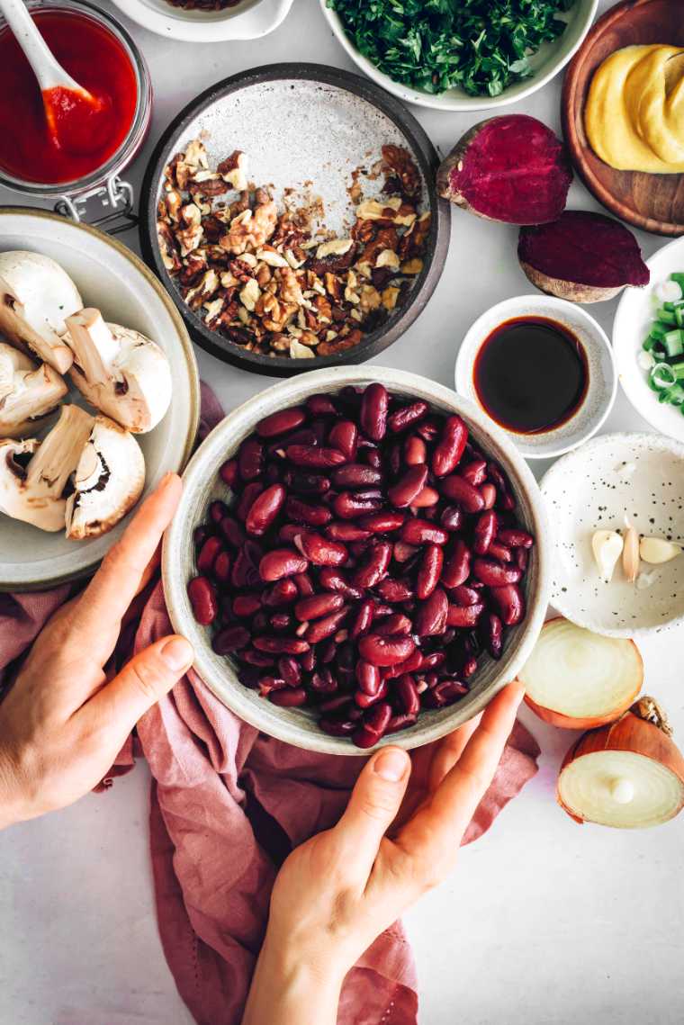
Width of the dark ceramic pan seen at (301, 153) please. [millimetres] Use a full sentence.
The width across the dark ceramic pan seen at (301, 153) works out to 156 mm.
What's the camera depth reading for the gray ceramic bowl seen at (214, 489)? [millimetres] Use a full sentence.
The gray ceramic bowl seen at (214, 489) appears at a camera distance of 560 mm.
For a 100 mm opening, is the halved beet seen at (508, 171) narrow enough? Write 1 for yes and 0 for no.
1
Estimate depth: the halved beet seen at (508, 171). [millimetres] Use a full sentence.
The distance between the camera and the halved beet seen at (508, 171) comes out to 571 mm.
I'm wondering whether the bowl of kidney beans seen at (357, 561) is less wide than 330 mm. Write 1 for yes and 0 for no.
1
